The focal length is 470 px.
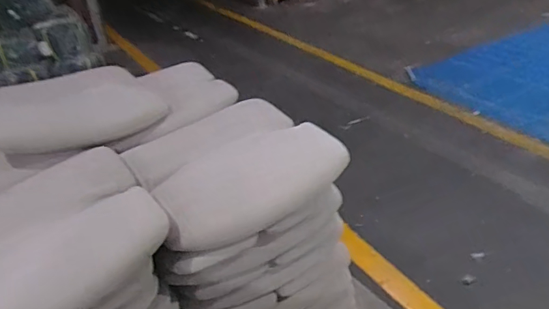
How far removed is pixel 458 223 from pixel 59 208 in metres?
1.799

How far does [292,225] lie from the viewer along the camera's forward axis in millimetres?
1002

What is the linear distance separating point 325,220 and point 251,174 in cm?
20.0

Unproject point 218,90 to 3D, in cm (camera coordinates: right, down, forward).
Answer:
(-16.5, -18.7, 136.2)

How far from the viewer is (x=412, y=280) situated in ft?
6.414

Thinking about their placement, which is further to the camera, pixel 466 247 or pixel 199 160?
pixel 466 247

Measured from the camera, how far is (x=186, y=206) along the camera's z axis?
3.157 ft

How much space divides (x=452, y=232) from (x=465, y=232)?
0.055 metres

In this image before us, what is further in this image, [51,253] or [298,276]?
[298,276]

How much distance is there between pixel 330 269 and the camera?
115.3 centimetres

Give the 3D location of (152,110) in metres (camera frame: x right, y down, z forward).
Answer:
(-0.315, -0.114, 1.209)

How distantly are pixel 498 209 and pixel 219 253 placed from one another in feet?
5.558

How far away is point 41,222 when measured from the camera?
0.882m

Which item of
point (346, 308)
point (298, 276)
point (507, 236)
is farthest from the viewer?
point (507, 236)

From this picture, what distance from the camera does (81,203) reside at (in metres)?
0.940

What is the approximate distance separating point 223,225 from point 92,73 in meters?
0.736

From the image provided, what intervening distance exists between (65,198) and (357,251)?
1392 mm

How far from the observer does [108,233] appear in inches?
33.66

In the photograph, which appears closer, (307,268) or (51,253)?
(51,253)

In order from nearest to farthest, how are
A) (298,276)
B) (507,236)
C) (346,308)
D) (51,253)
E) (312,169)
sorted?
(51,253) < (312,169) < (298,276) < (346,308) < (507,236)

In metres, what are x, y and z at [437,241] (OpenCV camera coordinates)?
(0.739, 0.394, 2.112)

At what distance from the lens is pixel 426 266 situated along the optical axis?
2003 millimetres

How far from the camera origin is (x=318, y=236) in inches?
42.46
